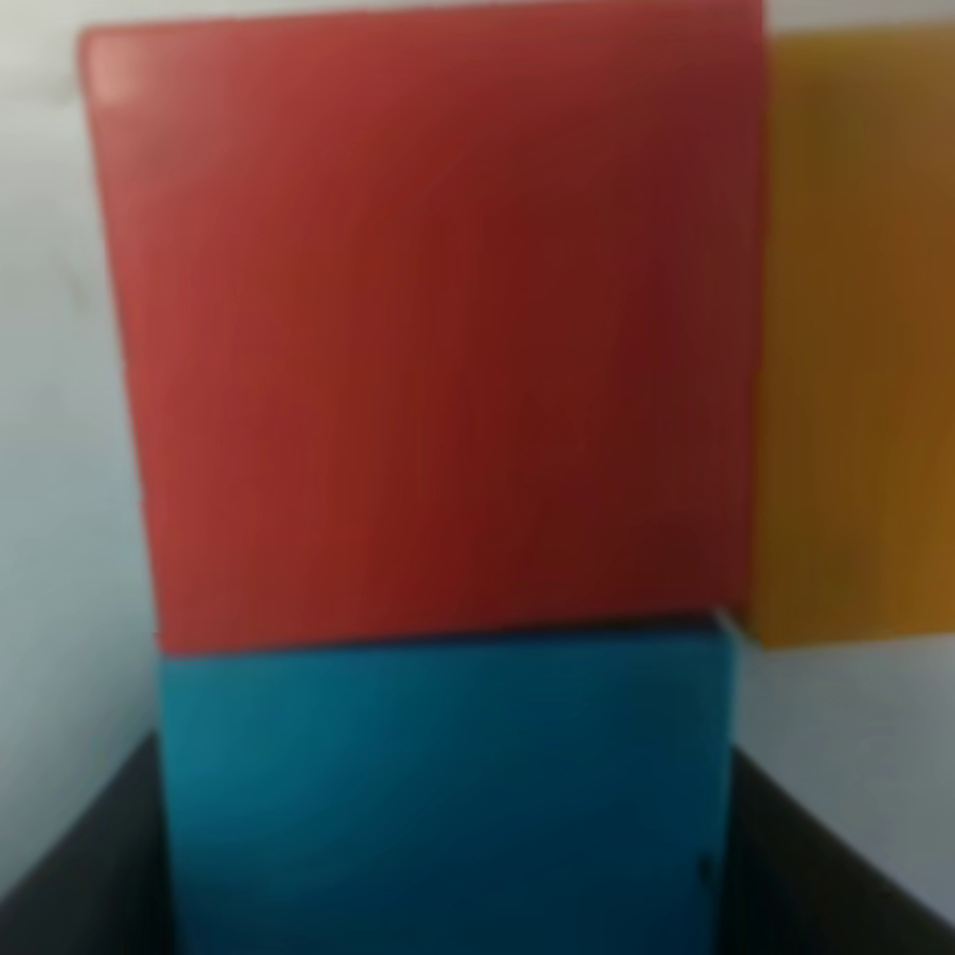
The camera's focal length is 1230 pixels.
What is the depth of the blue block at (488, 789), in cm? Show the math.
Real span: about 4.3 cm
Edges: (163, 789), (728, 789)
Span in the image = 728 - 163 = 565 px
Depth = focal length * real span / span in the image = 1230 * 4.3 / 565 = 9.4 cm
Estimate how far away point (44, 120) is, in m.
0.10
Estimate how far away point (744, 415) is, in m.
0.09
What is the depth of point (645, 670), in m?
0.09
